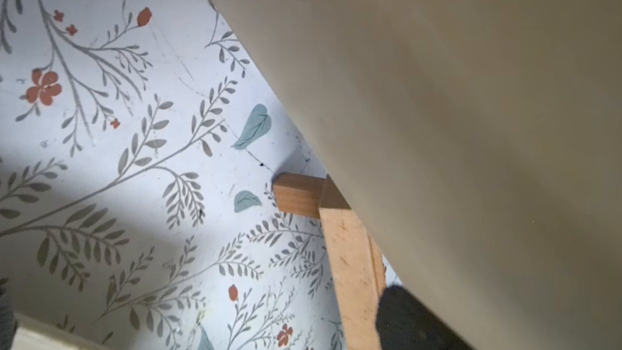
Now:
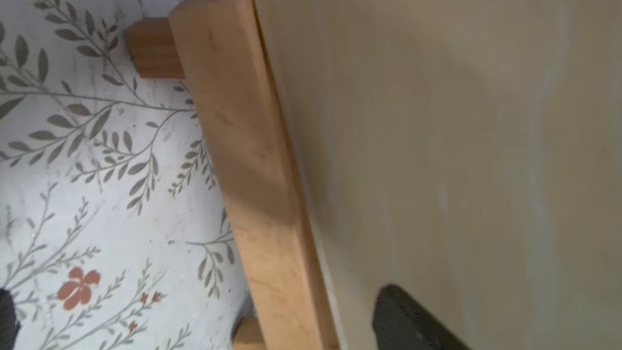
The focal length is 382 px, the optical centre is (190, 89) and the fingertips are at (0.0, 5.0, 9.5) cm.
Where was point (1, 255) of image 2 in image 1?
[263, 310]
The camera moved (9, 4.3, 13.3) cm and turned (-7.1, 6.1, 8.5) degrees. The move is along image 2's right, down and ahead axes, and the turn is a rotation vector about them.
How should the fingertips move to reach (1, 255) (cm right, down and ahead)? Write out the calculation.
Match in image 1: (263, 310)
Lens distortion: small
Corrected for the turn = (263, 310) rotated by (7.1, -6.1, -8.5) degrees = (245, 239)
Disparity in x = 245 − 1 = 244 px
Pixels from centre = 245 − 190 = 55 px
Depth = (focal length × move right − pixels from centre × move ahead) ÷ disparity = (382 × 9 − 55 × 13.3) ÷ 244 = (3438 − 731.5) ÷ 244 = 2706.5 ÷ 244 = 11.1 cm
Right of the camera ≈ -5.5 cm
Down from the camera ≈ 4.5 cm
Offset = (right, down, depth) − fingertips = (-5.5, 4.5, 11.1) − (0.0, 5.0, 9.5) = (-5.5, -0.5, 1.6) cm
Between the fingers? no
